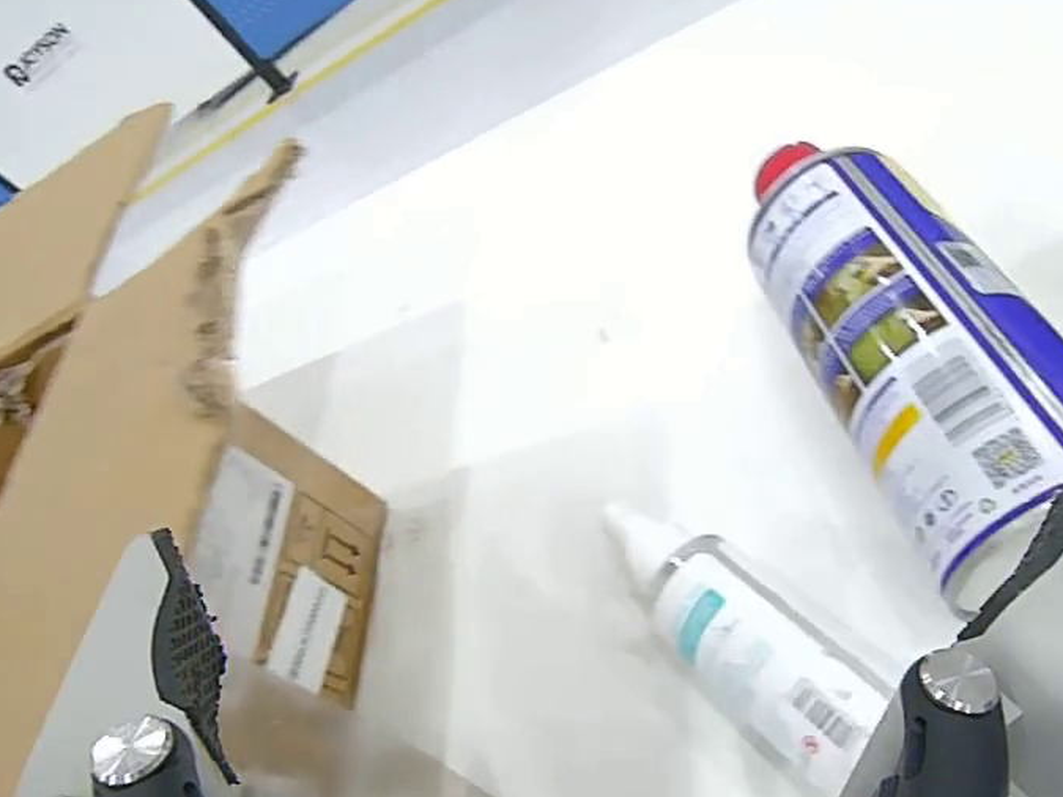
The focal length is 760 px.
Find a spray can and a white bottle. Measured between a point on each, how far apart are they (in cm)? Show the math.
Spray can: pixel (959, 358), depth ≈ 20.2 cm
White bottle: pixel (744, 633), depth ≈ 22.0 cm
Difference across the image ≈ 9.6 cm
Depth difference = 22.0 − 20.2 = 1.8 cm
Total distance = √(difference across the image² + depth difference²) = √(9.6² + 1.8²) = 9.8 cm
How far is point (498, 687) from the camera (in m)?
0.299
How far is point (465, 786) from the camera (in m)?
0.283
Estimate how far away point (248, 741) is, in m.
0.275
